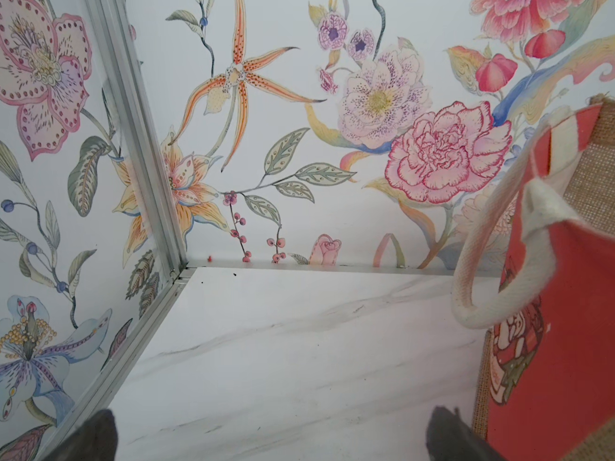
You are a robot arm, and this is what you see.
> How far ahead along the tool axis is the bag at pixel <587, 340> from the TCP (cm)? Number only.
4.7
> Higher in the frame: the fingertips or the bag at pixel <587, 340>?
the bag at pixel <587, 340>
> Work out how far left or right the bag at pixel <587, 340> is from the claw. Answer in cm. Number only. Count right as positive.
+14.1
